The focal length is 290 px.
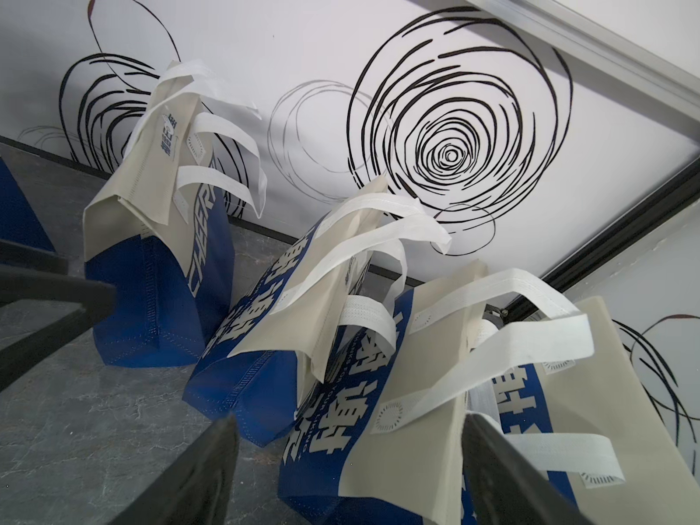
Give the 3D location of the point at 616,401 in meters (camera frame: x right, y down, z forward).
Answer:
(0.222, 0.108, 0.243)

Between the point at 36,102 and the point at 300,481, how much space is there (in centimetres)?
66.6

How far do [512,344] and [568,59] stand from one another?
0.37 m

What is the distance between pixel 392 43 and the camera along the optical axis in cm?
37.0

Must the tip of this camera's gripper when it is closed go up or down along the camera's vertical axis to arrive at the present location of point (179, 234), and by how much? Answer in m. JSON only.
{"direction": "up", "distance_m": 0.072}

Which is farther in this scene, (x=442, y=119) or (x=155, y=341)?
(x=442, y=119)

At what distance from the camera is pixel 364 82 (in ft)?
1.33

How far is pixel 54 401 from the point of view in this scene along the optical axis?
320 mm

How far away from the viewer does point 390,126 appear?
1.450ft

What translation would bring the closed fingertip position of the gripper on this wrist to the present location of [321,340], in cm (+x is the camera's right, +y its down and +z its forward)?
(-1.8, -0.5, 8.6)

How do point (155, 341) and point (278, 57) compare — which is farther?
point (278, 57)

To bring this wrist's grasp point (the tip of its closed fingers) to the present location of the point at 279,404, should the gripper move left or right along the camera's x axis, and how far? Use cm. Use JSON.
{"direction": "left", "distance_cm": 6.5}

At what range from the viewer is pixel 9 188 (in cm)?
30.7

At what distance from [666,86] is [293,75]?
447 mm

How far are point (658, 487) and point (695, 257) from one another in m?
0.36

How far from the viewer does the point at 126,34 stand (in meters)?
0.40

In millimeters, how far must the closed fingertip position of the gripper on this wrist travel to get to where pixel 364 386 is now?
186

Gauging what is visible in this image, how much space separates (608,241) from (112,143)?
86.1cm

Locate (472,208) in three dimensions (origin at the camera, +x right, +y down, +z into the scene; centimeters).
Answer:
(21.7, -9.0, 51.8)

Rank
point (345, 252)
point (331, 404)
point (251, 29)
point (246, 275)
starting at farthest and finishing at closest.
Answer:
point (246, 275) > point (251, 29) > point (331, 404) > point (345, 252)

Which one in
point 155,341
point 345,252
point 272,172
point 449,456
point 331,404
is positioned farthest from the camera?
point 272,172

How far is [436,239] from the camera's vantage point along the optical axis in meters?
0.25

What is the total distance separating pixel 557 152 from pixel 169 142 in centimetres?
49.9

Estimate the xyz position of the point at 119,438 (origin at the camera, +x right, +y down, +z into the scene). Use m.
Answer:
(-0.250, 0.179, 0.320)

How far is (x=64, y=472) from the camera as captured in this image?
29.2cm

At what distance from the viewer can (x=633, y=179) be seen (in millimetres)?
443

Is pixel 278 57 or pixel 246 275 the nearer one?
pixel 278 57
